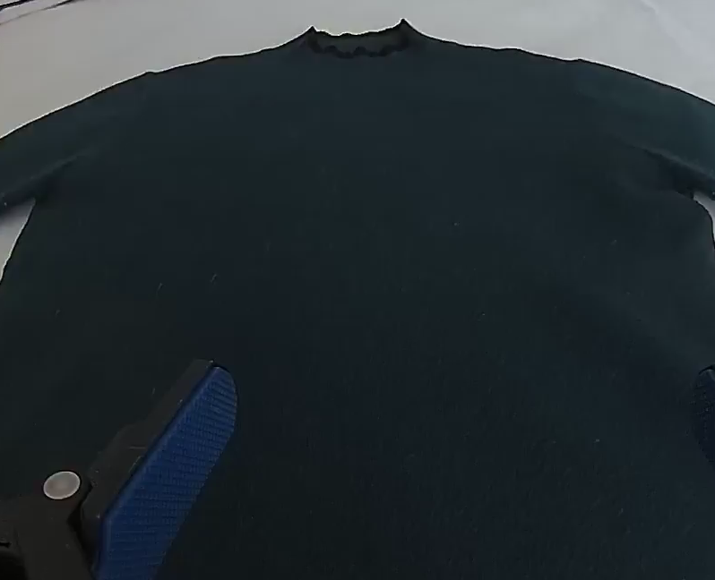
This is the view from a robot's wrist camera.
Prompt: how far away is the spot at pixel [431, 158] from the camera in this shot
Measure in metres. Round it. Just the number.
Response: 0.42

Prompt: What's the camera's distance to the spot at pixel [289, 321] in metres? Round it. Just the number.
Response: 0.34

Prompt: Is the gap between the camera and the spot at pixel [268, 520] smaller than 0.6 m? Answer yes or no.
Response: yes

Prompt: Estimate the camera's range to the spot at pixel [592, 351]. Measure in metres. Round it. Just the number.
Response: 0.30

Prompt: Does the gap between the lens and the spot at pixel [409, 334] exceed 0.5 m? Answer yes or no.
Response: no

